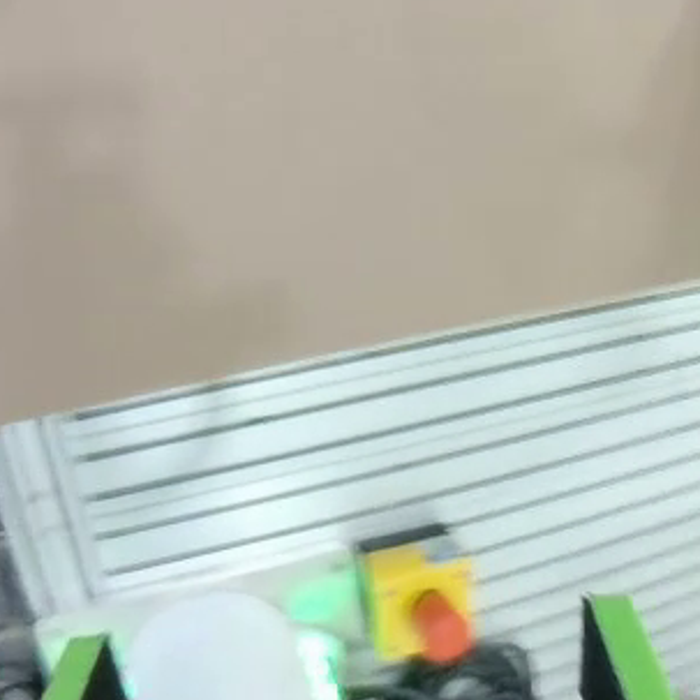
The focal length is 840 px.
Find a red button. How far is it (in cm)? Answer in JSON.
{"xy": [442, 629], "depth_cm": 55.9}
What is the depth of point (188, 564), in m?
0.603
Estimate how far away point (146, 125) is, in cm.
37.1
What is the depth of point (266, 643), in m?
0.563
